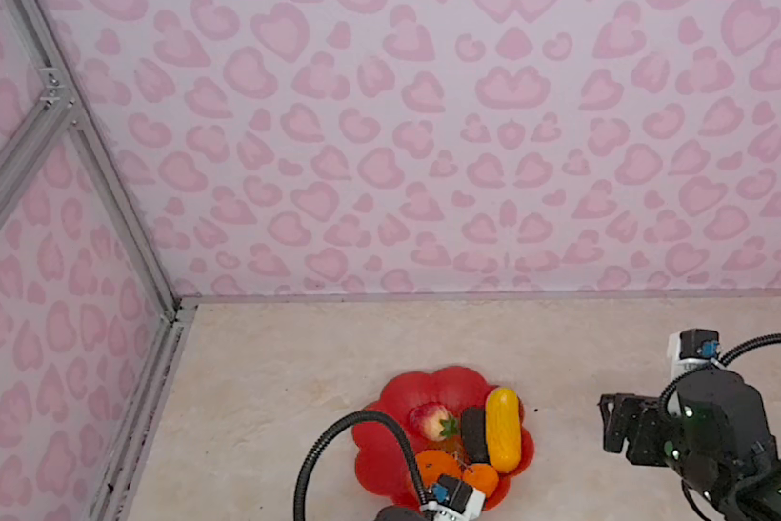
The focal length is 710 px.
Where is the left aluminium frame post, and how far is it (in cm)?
(57, 76), 92.2 cm
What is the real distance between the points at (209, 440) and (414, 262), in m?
0.44
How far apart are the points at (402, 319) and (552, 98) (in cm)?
43.3
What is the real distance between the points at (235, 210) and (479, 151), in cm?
40.0
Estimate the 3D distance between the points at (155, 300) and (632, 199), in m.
0.82
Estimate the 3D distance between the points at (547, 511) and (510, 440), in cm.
11.0
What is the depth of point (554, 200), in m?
1.12
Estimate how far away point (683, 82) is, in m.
0.98
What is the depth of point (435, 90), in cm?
99.2
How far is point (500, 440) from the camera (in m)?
0.97
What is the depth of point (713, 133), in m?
1.04
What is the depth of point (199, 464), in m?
1.03
